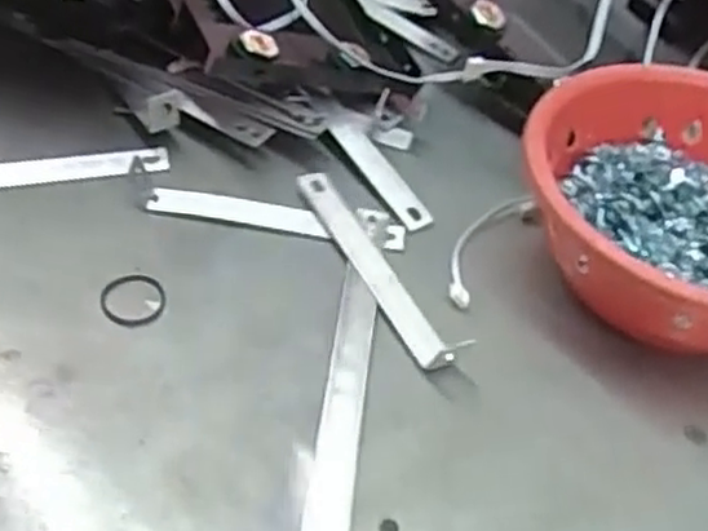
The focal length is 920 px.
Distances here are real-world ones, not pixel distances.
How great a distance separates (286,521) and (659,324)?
0.194 metres

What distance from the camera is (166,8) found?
52.8cm

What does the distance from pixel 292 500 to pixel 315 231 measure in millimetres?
169

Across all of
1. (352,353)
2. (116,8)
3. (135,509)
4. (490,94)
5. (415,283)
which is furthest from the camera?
(490,94)

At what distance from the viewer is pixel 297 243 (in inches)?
19.60

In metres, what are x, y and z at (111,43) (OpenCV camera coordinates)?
(-0.154, -0.141, 0.575)

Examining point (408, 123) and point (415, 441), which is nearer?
point (415, 441)

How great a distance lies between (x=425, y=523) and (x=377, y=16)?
1.351 feet

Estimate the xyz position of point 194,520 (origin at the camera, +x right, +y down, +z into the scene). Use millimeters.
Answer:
(-66, 105, 380)

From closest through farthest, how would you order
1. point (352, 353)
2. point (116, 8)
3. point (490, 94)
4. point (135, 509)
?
1. point (135, 509)
2. point (352, 353)
3. point (116, 8)
4. point (490, 94)

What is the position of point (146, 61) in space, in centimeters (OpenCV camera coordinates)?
(-13.1, -12.9, 57.2)

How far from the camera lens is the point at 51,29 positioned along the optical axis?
58.5 cm

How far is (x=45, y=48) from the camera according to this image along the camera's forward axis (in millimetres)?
595

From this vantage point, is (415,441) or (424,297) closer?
(415,441)

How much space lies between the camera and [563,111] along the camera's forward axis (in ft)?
1.605

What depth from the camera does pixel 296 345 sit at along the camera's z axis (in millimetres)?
445

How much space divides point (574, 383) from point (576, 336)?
32 millimetres

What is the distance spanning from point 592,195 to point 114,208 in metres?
0.261

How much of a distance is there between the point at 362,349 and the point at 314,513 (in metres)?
0.092

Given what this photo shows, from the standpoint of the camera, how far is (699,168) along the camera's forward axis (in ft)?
1.659

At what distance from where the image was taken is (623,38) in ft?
2.106

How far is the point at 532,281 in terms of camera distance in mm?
500

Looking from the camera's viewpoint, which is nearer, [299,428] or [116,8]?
[299,428]
